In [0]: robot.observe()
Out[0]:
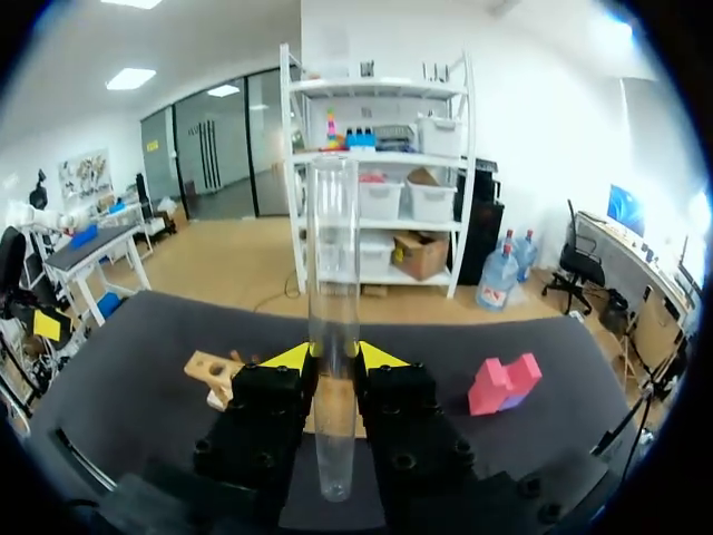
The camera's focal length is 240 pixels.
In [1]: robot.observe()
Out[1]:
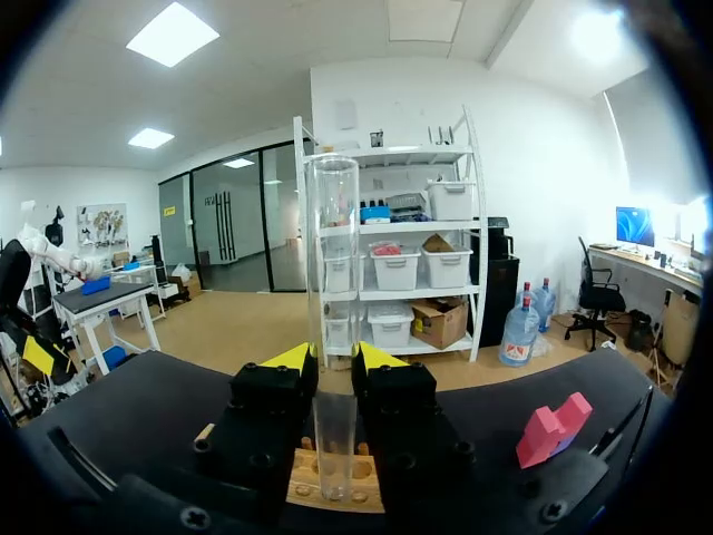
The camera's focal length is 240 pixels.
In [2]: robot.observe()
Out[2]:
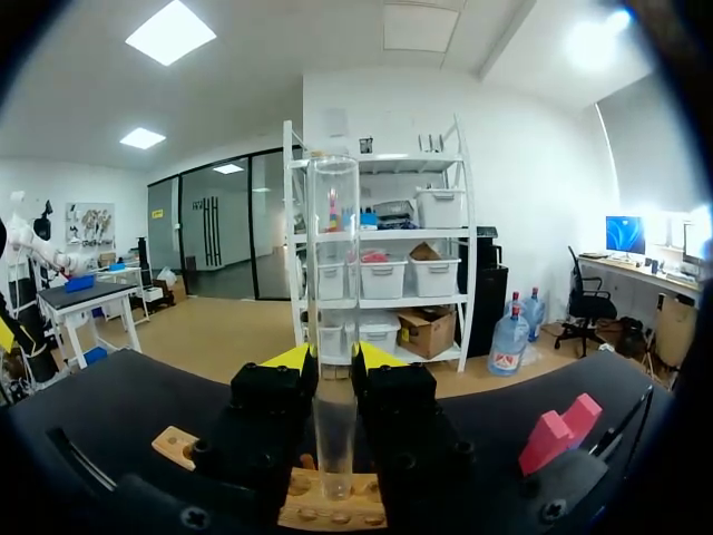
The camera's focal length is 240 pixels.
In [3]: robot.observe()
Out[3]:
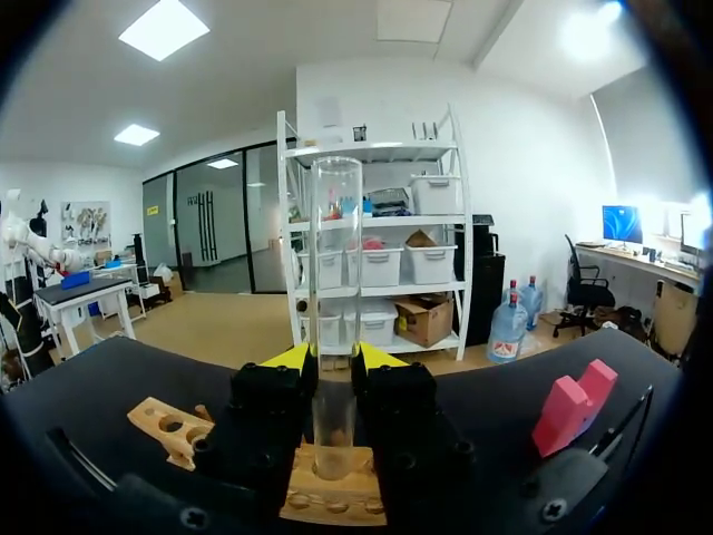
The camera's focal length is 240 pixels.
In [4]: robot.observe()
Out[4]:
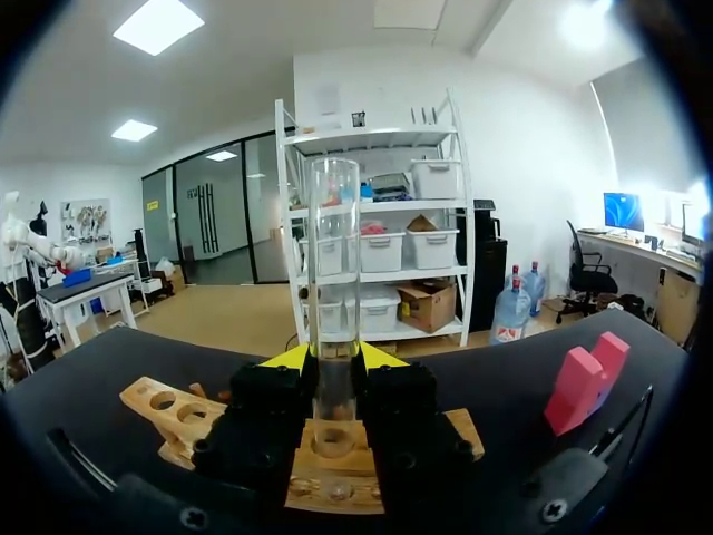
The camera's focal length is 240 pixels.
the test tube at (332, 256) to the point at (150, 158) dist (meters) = 5.1
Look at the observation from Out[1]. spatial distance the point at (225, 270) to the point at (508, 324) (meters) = 3.9
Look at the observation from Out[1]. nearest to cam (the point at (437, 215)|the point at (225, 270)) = point at (437, 215)
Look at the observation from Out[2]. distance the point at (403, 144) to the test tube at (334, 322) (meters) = 1.9
